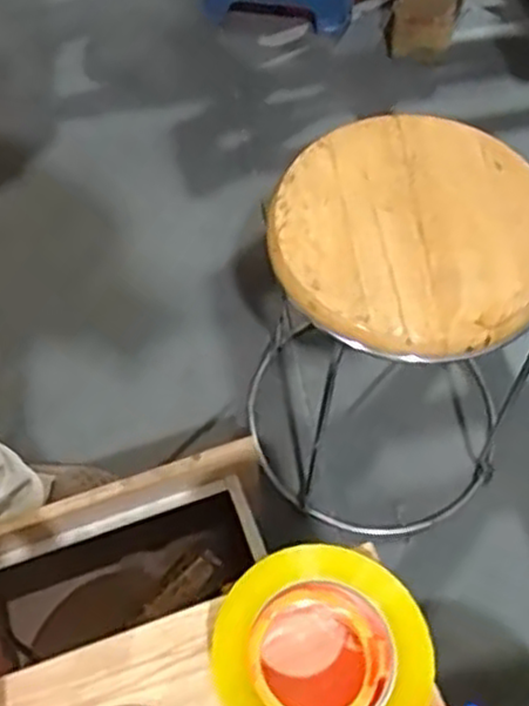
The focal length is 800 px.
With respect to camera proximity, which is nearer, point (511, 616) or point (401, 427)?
point (511, 616)

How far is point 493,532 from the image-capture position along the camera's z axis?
43.24 inches

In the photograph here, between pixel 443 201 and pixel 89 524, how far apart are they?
19.92 inches

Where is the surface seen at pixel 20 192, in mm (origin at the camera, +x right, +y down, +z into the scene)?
(-433, -286, 1382)

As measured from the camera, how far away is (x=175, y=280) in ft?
4.284

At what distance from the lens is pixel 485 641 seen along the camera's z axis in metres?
1.020

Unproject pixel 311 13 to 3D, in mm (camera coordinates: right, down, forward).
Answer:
(94, -687, 1589)

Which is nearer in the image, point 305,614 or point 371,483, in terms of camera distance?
point 305,614

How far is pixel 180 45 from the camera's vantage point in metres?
1.625

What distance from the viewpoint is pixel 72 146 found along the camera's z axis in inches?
55.77

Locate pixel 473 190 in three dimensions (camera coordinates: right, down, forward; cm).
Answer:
(20.6, -16.2, 79.7)

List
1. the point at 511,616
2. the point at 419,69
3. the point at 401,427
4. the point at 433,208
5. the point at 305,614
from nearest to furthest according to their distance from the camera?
1. the point at 305,614
2. the point at 433,208
3. the point at 511,616
4. the point at 401,427
5. the point at 419,69

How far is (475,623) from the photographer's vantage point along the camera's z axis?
3.407 feet

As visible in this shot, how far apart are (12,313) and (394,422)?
619 mm

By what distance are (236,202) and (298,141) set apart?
194 mm

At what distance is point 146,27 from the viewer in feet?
5.357

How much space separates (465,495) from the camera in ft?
3.649

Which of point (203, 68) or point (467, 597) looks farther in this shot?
point (203, 68)

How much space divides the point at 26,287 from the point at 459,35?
1052mm

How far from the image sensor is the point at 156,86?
5.152ft

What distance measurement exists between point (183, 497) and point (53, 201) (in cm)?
69.2

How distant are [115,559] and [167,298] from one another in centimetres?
46.2

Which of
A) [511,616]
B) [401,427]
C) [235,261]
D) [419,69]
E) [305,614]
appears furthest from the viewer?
[419,69]
